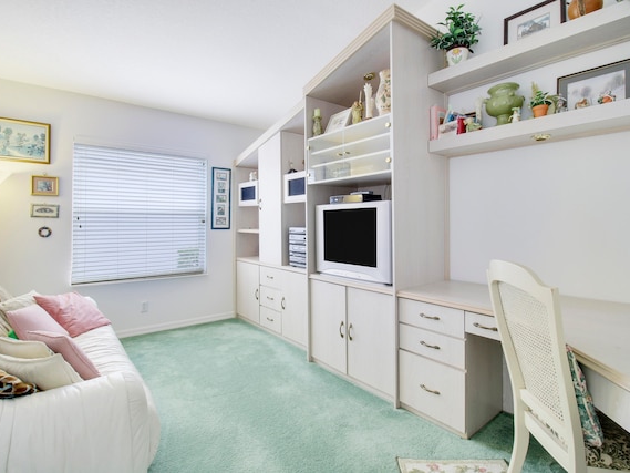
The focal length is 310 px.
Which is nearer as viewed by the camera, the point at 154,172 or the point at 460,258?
the point at 460,258

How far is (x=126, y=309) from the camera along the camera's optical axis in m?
3.48

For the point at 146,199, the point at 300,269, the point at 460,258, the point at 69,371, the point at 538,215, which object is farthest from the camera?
the point at 146,199

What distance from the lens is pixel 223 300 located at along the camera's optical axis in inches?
164

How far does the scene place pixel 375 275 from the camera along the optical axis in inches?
84.2

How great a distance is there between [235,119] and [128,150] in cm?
134

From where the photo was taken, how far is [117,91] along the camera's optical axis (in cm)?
317

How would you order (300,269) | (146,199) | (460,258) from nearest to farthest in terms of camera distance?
(460,258) → (300,269) → (146,199)

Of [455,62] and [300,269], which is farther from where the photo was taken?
[300,269]

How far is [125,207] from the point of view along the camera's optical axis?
349cm

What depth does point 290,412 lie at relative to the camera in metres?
2.00

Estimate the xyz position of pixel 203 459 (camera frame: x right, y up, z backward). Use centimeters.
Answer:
(-57, -114, -158)

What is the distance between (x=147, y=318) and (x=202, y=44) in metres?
2.94

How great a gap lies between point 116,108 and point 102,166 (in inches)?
26.9

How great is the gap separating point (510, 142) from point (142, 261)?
369 cm

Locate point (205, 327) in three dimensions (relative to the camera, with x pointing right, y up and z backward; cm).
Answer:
(-135, -111, -380)

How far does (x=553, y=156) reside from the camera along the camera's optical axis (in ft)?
6.04

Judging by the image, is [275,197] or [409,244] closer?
[409,244]

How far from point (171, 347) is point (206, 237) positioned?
1.42 meters

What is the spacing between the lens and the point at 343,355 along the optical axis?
2411 millimetres

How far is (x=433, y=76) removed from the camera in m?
2.11

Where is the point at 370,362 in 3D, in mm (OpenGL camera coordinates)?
(381, -881, -2209)

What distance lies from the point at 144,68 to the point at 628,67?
330 cm
